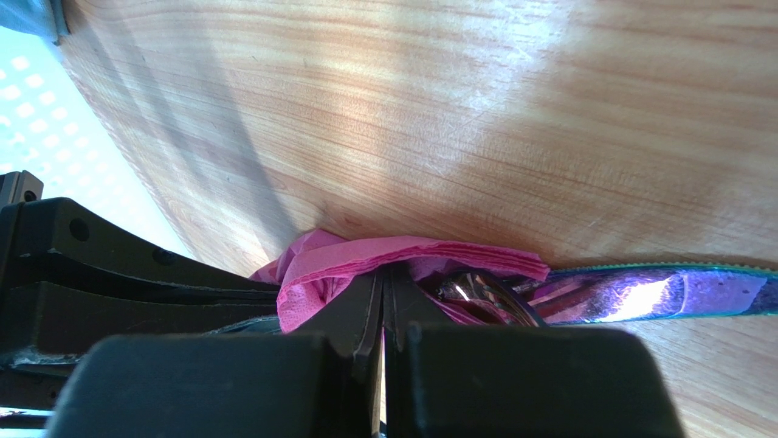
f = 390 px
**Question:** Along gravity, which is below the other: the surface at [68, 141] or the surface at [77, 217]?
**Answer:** surface at [68, 141]

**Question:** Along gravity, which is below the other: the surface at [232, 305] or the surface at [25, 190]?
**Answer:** surface at [232, 305]

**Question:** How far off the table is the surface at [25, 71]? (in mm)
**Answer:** 24

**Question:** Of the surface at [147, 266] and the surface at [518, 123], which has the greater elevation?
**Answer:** surface at [147, 266]

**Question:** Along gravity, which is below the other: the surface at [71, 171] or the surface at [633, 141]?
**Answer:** surface at [633, 141]

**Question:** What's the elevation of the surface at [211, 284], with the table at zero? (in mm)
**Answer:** 45

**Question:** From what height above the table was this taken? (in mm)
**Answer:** 74

